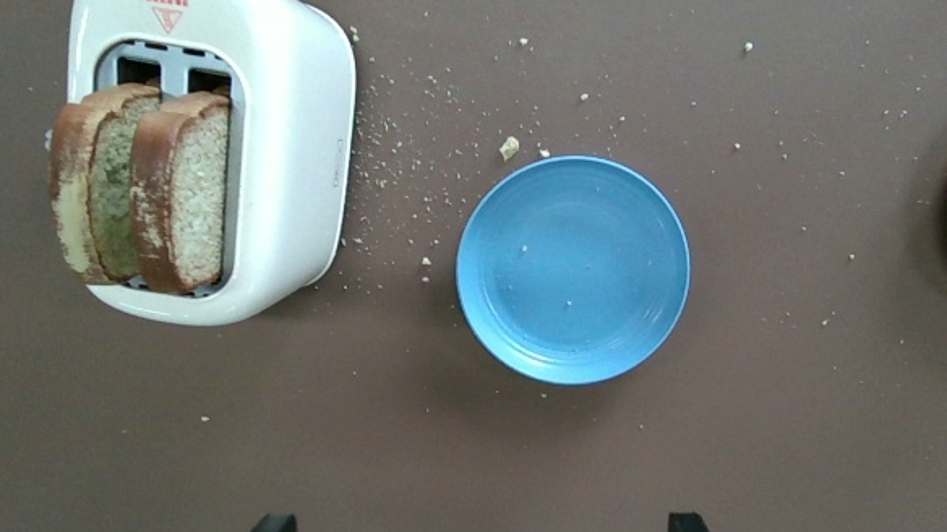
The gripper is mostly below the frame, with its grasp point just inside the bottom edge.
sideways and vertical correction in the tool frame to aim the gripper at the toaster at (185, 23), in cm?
18.3 cm left, 19.6 cm up
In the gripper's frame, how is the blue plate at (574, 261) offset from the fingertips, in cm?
5.4 cm right, 5.2 cm up, 38.9 cm forward
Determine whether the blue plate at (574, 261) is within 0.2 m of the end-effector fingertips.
nope
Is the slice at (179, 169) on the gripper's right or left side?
left
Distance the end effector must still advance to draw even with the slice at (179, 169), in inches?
6.4 in
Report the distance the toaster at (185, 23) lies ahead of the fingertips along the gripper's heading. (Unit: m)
0.209 m
